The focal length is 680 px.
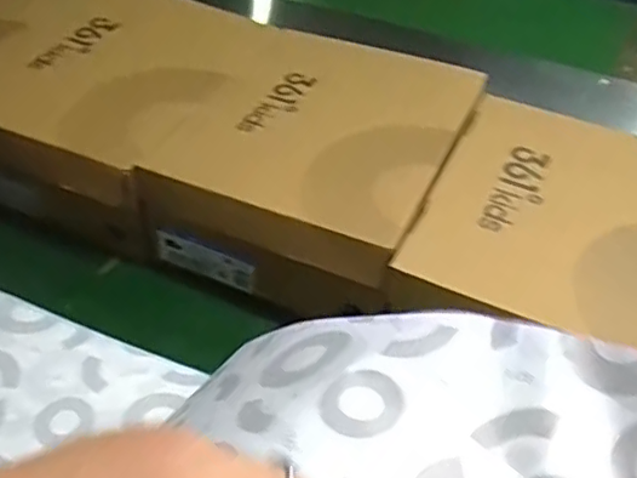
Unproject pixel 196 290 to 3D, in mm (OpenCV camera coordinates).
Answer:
(-120, 51, 667)

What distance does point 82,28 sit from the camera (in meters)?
0.708

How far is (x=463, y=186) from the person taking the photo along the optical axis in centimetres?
59.3

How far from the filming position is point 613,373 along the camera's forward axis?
0.264 meters

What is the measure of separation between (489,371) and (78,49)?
57.5 cm

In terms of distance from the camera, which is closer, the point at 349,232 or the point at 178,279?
the point at 349,232

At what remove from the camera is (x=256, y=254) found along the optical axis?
630 mm

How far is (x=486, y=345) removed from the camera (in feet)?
0.965

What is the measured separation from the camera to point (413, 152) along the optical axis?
617 millimetres

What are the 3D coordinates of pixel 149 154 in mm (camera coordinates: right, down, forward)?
(-149, -74, 598)

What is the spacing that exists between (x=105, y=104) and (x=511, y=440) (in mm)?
530

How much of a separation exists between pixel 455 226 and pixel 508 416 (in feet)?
1.000

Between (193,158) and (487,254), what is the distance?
0.870 feet

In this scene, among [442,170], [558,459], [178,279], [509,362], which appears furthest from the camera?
[178,279]

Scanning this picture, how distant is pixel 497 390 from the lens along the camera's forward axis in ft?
0.909

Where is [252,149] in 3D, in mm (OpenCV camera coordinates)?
(-59, -80, 607)

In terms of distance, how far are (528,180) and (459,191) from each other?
68 millimetres

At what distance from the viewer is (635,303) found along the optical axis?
51.8 centimetres

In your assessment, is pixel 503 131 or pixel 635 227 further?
pixel 503 131

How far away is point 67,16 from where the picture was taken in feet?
2.319

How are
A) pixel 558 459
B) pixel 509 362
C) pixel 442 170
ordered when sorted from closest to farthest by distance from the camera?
pixel 558 459 → pixel 509 362 → pixel 442 170

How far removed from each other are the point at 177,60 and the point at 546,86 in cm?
49.3
